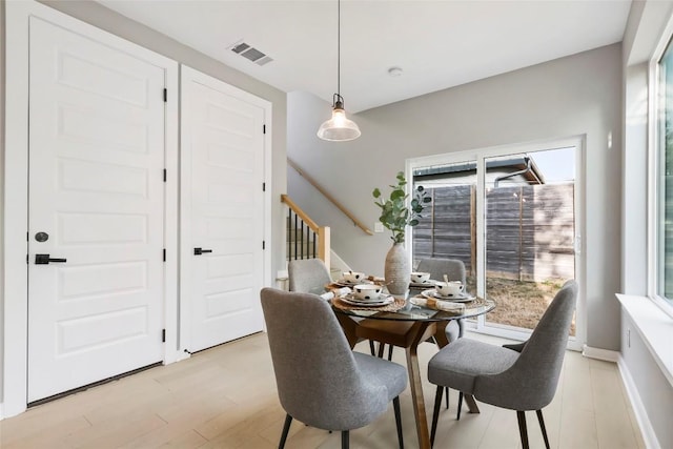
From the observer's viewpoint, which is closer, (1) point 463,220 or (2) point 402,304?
(2) point 402,304

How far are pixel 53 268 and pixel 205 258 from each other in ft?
3.55

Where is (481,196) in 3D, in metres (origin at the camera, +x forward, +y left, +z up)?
(3.48, -1.54, 0.30)

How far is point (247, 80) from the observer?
337cm

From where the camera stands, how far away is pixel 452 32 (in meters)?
2.60

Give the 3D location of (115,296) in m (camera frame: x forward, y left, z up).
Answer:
(2.41, 1.63, -0.53)

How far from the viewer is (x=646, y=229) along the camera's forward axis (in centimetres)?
239

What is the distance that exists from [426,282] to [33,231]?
8.29ft

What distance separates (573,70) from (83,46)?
154 inches

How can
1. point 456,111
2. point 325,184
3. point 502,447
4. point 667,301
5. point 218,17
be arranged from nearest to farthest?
point 502,447 → point 667,301 → point 218,17 → point 456,111 → point 325,184

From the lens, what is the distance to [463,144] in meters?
3.54

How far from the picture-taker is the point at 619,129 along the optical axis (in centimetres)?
272

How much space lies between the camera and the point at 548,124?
3.04 meters

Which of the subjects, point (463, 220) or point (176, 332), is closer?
point (176, 332)

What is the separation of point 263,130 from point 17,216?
2127 millimetres

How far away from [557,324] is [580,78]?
8.60ft

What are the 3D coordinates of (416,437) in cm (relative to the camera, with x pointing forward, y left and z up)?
(175, -43, -114)

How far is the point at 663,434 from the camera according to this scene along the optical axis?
1500 mm

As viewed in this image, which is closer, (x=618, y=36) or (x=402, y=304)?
(x=402, y=304)

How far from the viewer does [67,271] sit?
7.14ft

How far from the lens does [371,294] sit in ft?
5.60

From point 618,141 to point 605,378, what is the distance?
74.5 inches

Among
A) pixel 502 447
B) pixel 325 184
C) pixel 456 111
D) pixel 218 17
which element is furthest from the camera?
pixel 325 184
